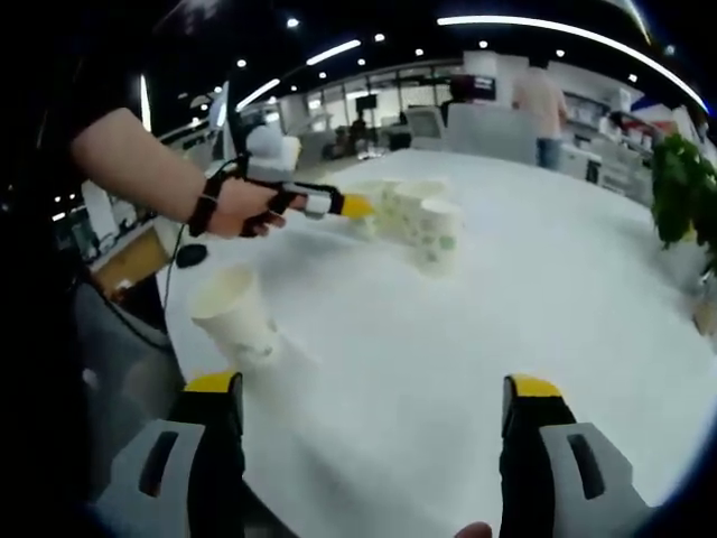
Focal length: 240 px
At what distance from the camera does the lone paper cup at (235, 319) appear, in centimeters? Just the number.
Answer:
15.8
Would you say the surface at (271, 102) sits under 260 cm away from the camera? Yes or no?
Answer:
no
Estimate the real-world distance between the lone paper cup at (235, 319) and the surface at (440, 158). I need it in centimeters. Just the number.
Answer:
97.4
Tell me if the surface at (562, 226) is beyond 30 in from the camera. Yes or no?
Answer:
no
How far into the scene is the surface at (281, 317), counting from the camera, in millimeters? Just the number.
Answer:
264
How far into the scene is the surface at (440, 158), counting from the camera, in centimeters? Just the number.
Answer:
88.6
